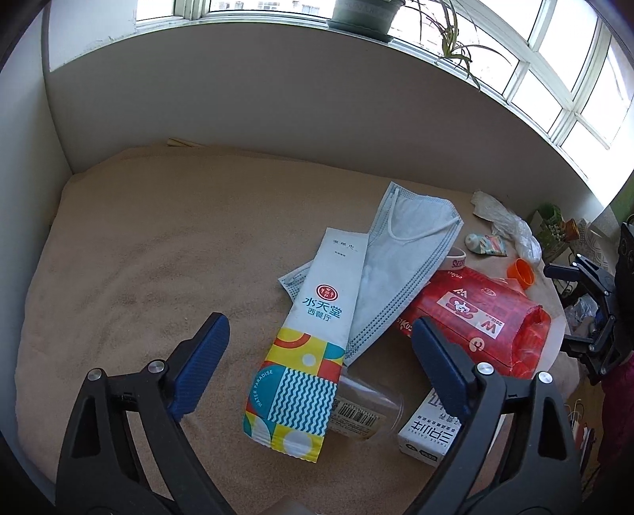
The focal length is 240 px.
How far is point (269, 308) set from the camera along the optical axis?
0.191 m

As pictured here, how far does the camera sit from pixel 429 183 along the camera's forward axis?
0.367 meters

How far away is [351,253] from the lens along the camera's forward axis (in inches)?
8.11

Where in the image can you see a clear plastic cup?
[365,408]

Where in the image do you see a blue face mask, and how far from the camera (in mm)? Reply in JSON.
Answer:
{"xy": [400, 254], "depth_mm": 196}

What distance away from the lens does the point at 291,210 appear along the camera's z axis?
0.260 metres

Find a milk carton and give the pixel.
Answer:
(428, 432)

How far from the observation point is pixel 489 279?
17.8 cm

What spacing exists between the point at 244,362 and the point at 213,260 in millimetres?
95

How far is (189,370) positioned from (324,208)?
22.9 centimetres

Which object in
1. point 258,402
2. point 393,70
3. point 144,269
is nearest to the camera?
point 258,402

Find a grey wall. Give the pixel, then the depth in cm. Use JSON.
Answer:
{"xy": [277, 119], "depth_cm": 27.9}

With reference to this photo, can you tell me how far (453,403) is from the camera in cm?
6.2

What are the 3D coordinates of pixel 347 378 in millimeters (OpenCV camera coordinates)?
(18, 78, 135)

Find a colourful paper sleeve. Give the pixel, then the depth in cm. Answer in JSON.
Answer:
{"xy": [311, 341], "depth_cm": 13.1}

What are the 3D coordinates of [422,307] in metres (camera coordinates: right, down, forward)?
(0.077, 0.041, 0.163)

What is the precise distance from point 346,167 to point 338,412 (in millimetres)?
312

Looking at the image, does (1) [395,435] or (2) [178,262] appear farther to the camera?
(2) [178,262]

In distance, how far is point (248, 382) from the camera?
0.153 m

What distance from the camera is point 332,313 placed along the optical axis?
15.1 centimetres

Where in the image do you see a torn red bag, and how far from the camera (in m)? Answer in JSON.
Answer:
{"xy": [476, 317], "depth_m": 0.142}

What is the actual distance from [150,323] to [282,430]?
0.462ft

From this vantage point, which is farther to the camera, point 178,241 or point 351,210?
point 351,210
